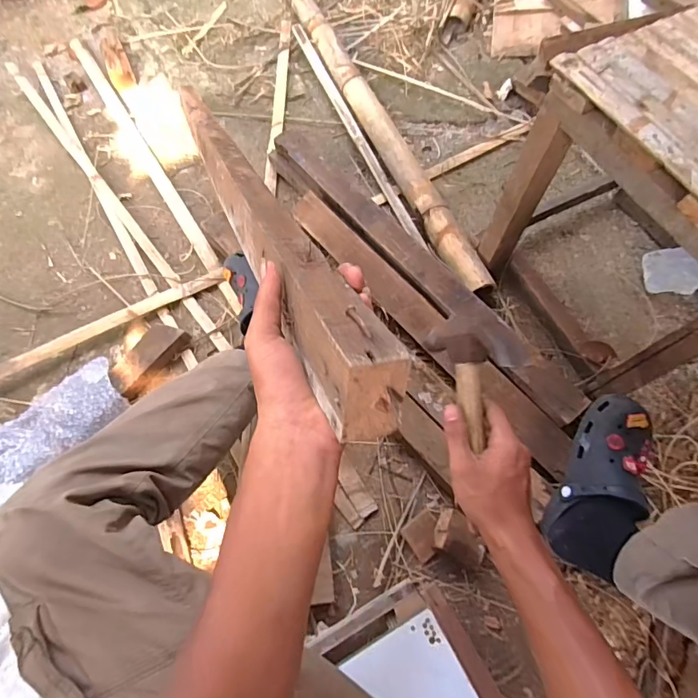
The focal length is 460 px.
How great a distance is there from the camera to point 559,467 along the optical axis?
2.488ft

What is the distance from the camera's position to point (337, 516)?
2.531 ft

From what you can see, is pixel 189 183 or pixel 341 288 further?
pixel 189 183

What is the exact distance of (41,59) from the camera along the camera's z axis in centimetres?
120.8

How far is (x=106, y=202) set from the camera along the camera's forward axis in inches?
39.67

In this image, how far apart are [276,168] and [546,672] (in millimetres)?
969

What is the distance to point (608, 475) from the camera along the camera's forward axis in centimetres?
66.8

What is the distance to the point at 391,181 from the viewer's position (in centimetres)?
99.3

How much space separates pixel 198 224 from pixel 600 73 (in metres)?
0.760

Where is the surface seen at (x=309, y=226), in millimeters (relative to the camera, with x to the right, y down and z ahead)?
(-82, -247, 894)

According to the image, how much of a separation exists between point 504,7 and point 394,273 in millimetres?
968

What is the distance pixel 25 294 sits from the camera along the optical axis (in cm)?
93.1

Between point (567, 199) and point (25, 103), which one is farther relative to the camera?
point (25, 103)

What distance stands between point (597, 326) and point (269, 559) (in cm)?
81.6

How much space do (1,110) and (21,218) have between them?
38.3cm

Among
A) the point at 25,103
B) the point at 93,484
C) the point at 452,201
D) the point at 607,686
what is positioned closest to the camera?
the point at 607,686

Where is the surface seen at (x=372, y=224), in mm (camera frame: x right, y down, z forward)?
(45, -247, 882)

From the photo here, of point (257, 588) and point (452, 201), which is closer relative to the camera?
point (257, 588)

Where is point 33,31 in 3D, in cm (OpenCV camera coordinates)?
(-95.9, -96.4, 127.1)

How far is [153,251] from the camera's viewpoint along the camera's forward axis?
0.959 metres

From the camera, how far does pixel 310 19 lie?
45.53 inches

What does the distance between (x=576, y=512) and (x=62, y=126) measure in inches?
54.31

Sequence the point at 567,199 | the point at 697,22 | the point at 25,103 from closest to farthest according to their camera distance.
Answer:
the point at 697,22 → the point at 567,199 → the point at 25,103
